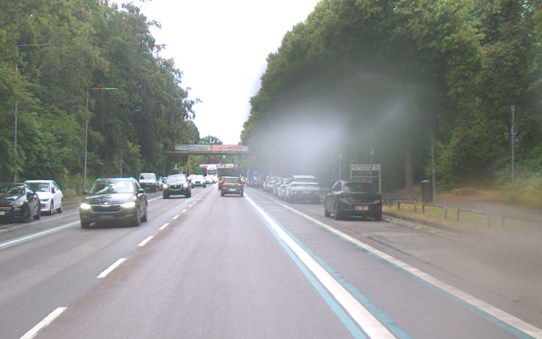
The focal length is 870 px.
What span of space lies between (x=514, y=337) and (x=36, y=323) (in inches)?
189

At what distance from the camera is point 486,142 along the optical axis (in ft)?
159

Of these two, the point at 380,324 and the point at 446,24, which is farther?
the point at 446,24

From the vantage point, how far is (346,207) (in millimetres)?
31611

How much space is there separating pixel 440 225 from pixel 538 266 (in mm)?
9674

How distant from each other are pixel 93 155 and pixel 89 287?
62.4 meters

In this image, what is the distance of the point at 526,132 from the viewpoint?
141 ft

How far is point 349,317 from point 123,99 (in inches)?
2607

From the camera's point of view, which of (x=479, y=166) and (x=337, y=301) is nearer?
(x=337, y=301)

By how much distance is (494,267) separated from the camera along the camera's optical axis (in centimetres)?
1570

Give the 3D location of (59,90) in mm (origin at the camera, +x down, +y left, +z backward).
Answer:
(-5547, 15579, -63683)

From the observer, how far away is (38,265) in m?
15.2

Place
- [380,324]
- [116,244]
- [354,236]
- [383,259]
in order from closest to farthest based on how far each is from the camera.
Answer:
1. [380,324]
2. [383,259]
3. [116,244]
4. [354,236]

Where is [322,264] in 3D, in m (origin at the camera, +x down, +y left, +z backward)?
(1.62, -0.91, -15.53)

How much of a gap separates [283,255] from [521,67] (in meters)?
29.0

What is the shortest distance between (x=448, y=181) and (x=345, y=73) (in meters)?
19.3

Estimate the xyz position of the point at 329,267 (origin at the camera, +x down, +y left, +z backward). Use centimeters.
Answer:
(161, -101, -1503)

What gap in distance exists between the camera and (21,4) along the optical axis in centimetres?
3416

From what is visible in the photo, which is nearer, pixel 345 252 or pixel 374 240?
pixel 345 252

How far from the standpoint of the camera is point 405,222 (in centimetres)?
2908

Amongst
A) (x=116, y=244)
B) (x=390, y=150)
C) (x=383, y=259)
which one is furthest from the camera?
(x=390, y=150)

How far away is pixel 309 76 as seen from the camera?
48.3 metres

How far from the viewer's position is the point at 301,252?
18167 millimetres
